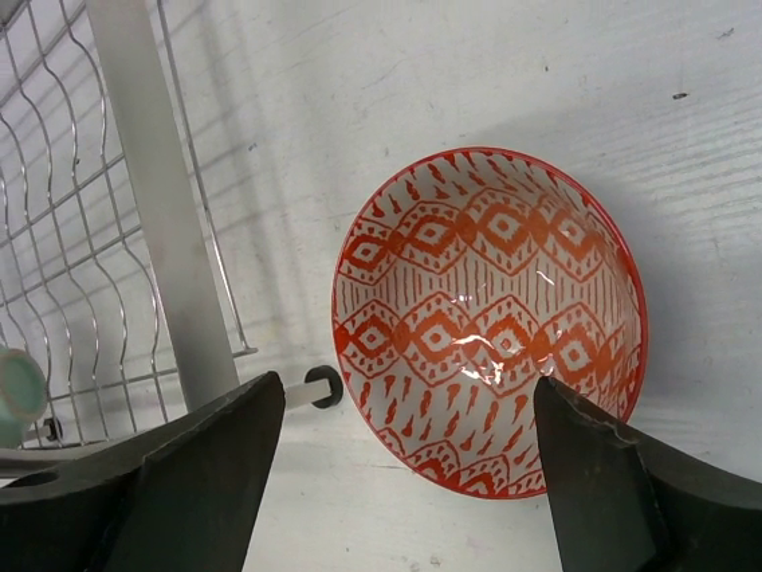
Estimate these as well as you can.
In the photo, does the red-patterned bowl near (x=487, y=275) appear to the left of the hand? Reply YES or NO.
NO
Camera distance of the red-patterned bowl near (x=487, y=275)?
~21.9 centimetres
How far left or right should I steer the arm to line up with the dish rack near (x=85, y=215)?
Left 27.1 centimetres
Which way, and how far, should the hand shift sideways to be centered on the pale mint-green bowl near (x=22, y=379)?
Left 27.1 centimetres
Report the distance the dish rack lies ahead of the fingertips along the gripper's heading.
~25.0 centimetres
